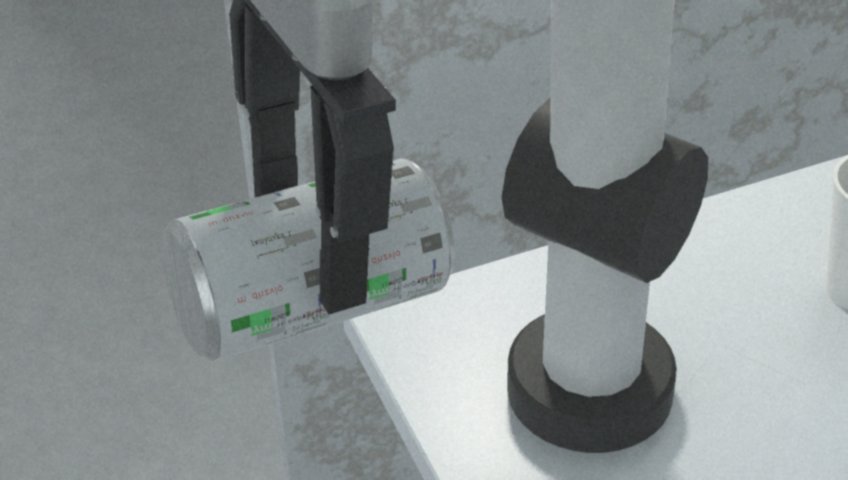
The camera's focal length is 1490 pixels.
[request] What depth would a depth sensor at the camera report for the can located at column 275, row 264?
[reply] 26 inches
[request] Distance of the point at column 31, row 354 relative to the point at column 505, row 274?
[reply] 53 inches
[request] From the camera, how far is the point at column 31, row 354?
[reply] 92 inches
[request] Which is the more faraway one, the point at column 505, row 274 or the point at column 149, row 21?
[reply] the point at column 149, row 21
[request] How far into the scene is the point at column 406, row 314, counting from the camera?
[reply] 46 inches
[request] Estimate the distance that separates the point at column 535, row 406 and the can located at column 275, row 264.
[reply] 17 inches
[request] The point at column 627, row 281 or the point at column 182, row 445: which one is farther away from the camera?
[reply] the point at column 182, row 445
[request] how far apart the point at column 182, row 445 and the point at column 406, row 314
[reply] 44 inches
